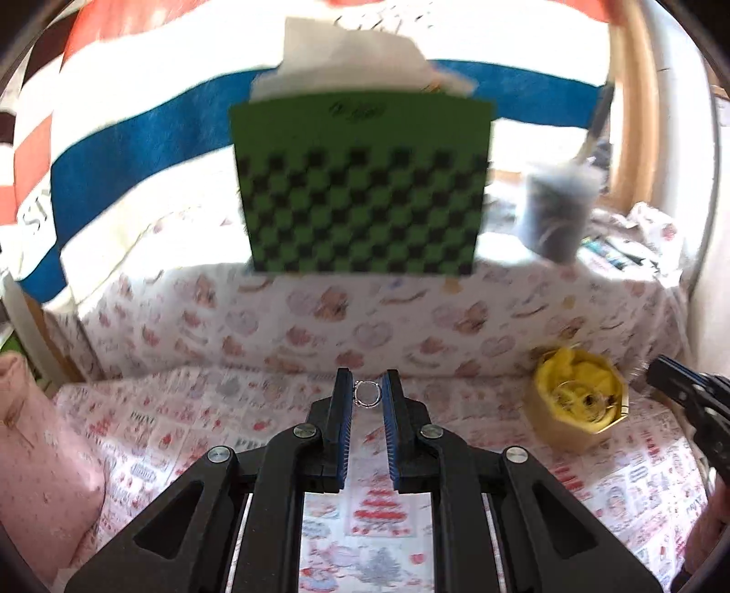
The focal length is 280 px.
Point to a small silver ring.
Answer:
[367,393]

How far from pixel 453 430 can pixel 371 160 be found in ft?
0.78

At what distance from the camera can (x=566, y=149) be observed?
197 mm

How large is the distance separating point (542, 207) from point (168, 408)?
448 mm

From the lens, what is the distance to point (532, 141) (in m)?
0.21

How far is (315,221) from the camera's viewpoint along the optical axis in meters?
0.18

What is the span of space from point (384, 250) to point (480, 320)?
123 millimetres

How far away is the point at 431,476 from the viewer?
65 mm

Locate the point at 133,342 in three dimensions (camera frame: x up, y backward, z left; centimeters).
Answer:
(-5.3, -29.2, 32.0)

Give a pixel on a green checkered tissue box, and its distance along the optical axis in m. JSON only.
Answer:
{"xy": [361, 192], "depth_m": 0.167}

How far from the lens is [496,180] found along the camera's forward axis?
31.2 centimetres

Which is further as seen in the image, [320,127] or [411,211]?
[411,211]

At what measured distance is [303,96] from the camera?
130mm

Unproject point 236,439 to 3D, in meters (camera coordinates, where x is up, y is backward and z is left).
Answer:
(-0.127, -0.224, 0.120)

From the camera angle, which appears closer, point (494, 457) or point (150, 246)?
point (494, 457)

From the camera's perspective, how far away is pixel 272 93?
5.43 inches

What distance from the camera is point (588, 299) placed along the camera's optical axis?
0.22 metres

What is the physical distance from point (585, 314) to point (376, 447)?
0.26 m
